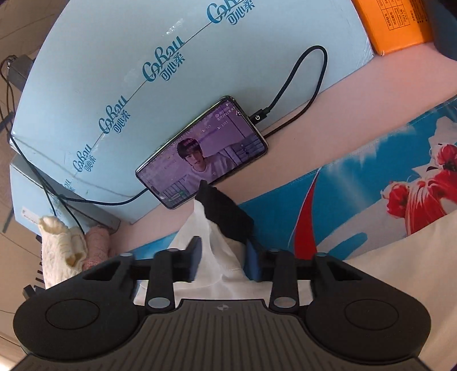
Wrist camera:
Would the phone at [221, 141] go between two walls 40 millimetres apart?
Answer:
Nope
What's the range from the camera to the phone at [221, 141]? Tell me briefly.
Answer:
It's 228 millimetres away.
